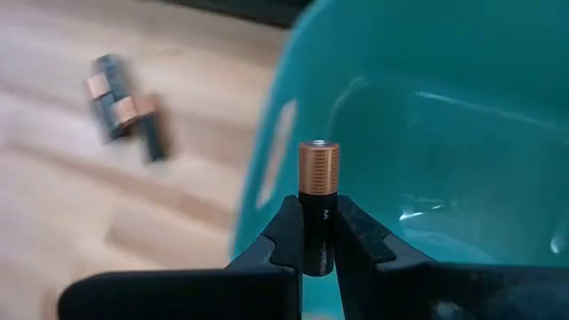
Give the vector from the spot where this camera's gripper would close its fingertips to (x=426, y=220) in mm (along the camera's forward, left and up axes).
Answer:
(61, -71, -16)

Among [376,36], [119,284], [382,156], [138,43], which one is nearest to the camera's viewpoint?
[119,284]

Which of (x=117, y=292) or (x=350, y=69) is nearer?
(x=117, y=292)

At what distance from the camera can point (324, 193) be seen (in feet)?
0.306

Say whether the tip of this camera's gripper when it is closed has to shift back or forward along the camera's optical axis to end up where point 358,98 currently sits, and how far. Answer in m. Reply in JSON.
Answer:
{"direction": "forward", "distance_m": 0.064}

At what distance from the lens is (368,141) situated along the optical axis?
0.174m

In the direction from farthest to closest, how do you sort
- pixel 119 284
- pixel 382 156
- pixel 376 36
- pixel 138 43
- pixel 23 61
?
1. pixel 23 61
2. pixel 138 43
3. pixel 382 156
4. pixel 376 36
5. pixel 119 284

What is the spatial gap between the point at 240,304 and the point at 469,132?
17.1 cm

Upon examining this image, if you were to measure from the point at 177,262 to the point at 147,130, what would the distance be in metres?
0.098

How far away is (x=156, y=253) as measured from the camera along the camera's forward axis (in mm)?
212

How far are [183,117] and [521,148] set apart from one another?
0.682 feet

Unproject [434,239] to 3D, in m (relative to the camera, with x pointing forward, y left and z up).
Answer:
(0.170, -0.086, -0.046)

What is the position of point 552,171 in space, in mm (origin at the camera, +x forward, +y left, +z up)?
(155, -143, -5)

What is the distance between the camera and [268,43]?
7.33 inches

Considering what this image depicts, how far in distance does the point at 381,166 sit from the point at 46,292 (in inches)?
11.14

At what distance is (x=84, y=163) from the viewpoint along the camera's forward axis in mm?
221

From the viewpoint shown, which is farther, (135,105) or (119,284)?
(135,105)

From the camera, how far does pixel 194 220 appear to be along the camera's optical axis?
0.670ft

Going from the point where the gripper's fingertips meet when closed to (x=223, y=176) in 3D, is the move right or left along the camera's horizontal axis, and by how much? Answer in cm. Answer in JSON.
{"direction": "left", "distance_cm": 5.5}

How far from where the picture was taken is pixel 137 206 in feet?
0.700

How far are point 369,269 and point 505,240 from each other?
0.473 ft

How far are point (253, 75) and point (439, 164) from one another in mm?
127

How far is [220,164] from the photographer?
0.198 meters

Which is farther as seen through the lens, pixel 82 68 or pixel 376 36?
pixel 82 68

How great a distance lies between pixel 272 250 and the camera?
0.216ft

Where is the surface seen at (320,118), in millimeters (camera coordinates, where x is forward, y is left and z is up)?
(174, -19, 26)

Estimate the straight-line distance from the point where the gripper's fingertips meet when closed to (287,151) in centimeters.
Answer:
8.1
